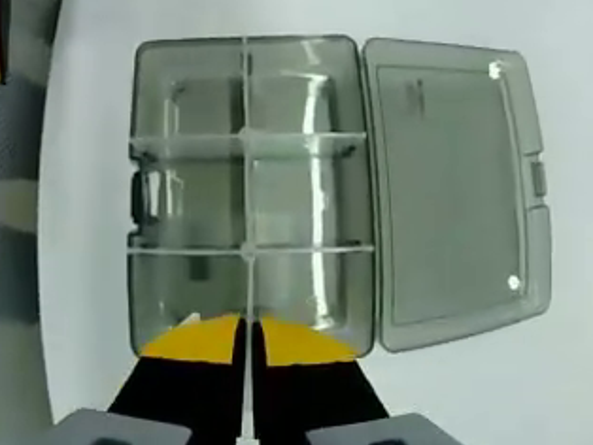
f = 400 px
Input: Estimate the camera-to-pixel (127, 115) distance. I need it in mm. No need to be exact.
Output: 221 millimeters
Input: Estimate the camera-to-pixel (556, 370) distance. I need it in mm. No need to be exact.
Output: 242 millimeters
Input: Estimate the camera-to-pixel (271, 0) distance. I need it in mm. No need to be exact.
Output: 230 millimeters
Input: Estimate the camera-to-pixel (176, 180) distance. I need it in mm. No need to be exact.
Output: 222 millimeters
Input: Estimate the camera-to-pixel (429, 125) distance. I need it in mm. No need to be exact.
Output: 210 millimeters
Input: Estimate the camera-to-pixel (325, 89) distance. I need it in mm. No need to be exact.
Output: 230 millimeters
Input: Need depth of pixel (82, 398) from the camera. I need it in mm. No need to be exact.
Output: 215 millimeters
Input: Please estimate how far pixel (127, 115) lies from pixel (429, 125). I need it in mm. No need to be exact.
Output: 179 millimeters
